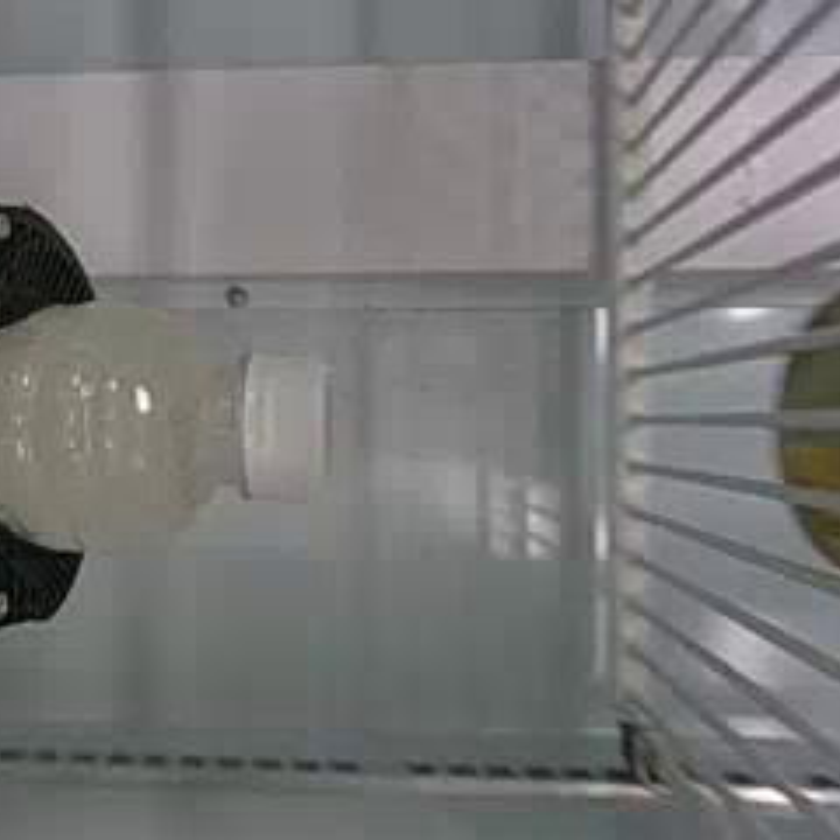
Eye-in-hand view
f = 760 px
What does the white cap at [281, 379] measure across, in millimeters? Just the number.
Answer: 16
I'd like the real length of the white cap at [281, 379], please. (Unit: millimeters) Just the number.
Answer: 28
